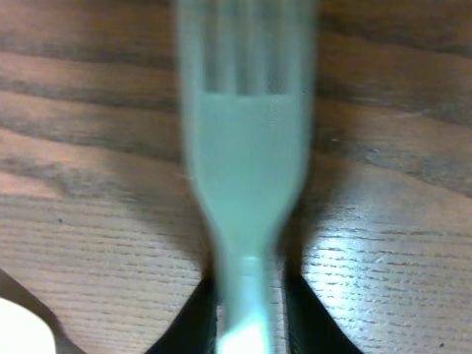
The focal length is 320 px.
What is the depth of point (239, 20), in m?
0.064
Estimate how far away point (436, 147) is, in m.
0.075
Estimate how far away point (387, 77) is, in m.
0.068
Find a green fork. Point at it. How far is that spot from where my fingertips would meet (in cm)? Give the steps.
Where the fingertips would meet: at (261, 290), depth ≈ 9.5 cm
Green fork: at (245, 37), depth ≈ 6.5 cm
Ahead = object depth - fingertip depth = 6.5 - 9.5 = -3.0 cm
Right of the fingertips ≈ -0.3 cm
Down from the fingertips ≈ -6.2 cm
Total distance = √(ahead² + right² + down²) = √((-3.0)² + (-0.3)² + (-6.2)²) = 6.9 cm
